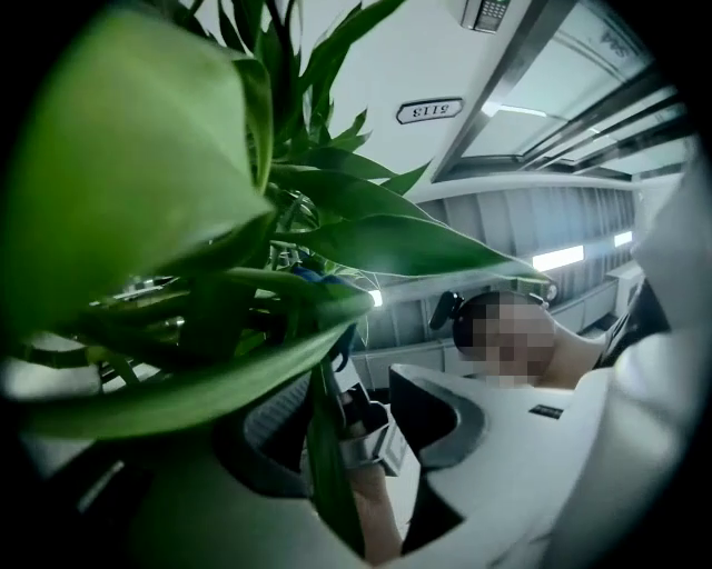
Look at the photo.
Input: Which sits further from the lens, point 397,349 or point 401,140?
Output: Point 397,349
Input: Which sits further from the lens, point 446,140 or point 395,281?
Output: Point 395,281
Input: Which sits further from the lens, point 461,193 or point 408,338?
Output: Point 408,338
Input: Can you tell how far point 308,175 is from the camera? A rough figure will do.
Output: Roughly 0.2 m
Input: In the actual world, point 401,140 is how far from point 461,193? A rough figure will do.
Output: Roughly 1.6 m
